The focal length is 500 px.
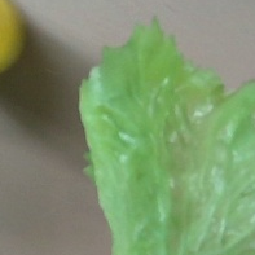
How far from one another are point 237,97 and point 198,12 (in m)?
0.106

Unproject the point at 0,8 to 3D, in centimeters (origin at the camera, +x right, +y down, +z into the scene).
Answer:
(-5.9, -5.5, 24.6)

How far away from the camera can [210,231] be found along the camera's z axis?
13.7cm

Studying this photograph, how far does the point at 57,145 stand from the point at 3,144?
0.093ft

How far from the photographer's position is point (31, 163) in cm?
25.9

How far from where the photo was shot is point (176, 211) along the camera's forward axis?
5.38 inches

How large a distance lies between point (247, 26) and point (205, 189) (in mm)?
121

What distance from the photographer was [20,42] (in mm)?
252

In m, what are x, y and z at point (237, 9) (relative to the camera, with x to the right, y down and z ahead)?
(0.051, -0.054, 0.235)

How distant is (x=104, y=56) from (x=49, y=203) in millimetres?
132

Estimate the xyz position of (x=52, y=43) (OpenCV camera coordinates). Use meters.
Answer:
(-0.036, -0.040, 0.251)

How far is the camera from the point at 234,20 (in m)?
0.235

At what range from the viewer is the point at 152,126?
5.42 inches

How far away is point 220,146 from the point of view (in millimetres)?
139

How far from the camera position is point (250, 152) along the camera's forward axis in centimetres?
13.9

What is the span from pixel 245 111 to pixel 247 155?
0.041 feet

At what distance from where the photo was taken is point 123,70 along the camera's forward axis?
0.142 m
